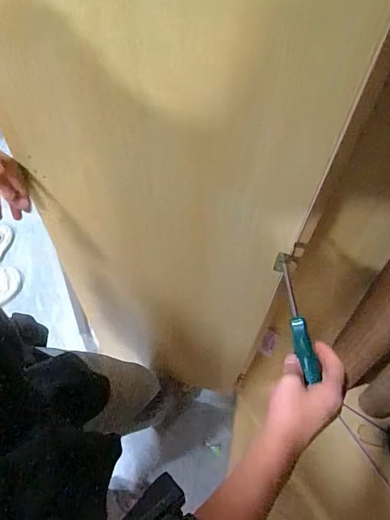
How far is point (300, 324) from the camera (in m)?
0.47
